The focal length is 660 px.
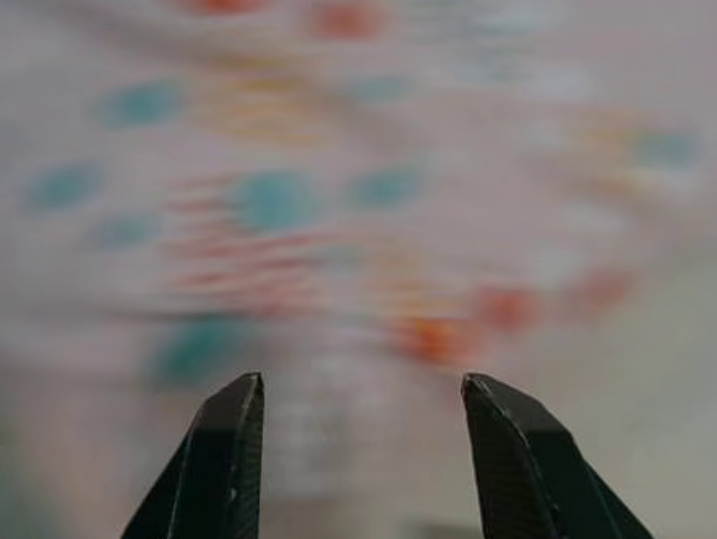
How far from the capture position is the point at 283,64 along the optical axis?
0.280 metres

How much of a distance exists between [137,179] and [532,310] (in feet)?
0.609

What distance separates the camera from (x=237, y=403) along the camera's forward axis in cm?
9.5

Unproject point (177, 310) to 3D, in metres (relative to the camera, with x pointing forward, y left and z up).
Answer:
(0.251, 0.071, -0.016)

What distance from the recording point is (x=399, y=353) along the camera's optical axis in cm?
27.2

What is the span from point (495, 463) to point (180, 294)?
0.593ft

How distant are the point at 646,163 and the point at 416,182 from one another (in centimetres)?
14.5

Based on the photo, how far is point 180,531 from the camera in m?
0.071

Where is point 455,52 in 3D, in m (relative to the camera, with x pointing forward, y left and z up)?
(0.307, -0.043, 0.098)

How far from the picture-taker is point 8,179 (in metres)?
0.268

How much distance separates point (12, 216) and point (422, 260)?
0.173 metres

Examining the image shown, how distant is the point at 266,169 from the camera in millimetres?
270

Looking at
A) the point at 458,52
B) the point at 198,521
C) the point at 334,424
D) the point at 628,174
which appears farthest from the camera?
the point at 628,174

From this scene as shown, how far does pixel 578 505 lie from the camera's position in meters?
0.077

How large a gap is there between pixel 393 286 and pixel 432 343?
0.096 ft

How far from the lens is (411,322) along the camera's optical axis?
0.275 metres

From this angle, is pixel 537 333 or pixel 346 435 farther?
pixel 537 333

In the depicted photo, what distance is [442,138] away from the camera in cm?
29.1

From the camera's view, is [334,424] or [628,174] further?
[628,174]

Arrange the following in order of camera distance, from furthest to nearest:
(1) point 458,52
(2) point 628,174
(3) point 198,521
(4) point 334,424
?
1. (2) point 628,174
2. (1) point 458,52
3. (4) point 334,424
4. (3) point 198,521

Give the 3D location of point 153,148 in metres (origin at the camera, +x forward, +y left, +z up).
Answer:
(0.269, 0.085, 0.050)

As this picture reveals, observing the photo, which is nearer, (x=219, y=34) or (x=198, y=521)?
(x=198, y=521)

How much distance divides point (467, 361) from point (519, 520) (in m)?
0.203
